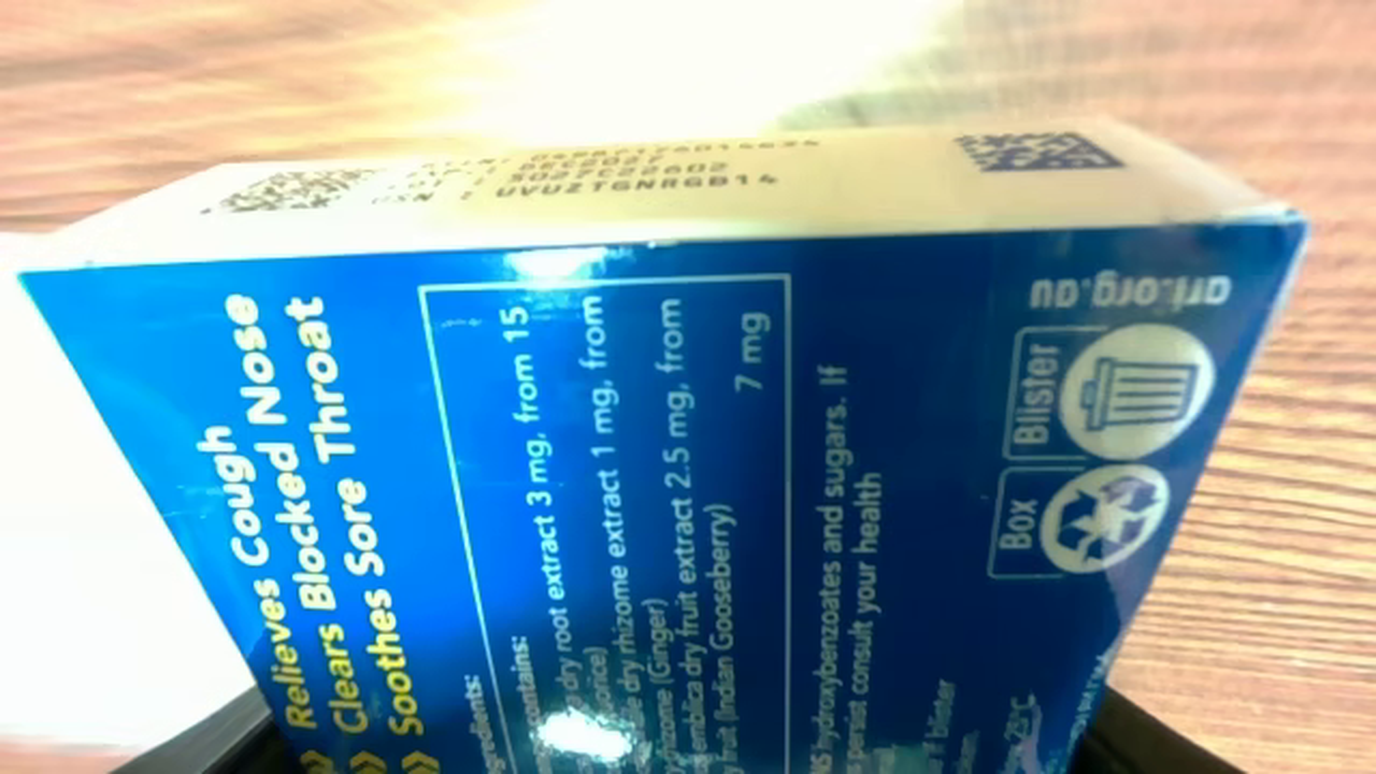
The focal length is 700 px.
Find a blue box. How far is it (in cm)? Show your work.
Position in the image: (667, 450)
Endpoints: (148, 488), (1211, 441)
Apparent span = sqrt((1211 - 148)^2 + (488 - 441)^2) = 1064 px
Physical span ≈ 7.8 cm
Depth = focal length * physical span / apparent span = 700 * 7.8 / 1064 = 5.1 cm
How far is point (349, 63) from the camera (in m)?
0.224
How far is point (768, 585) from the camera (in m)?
0.054
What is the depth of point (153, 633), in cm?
31.6
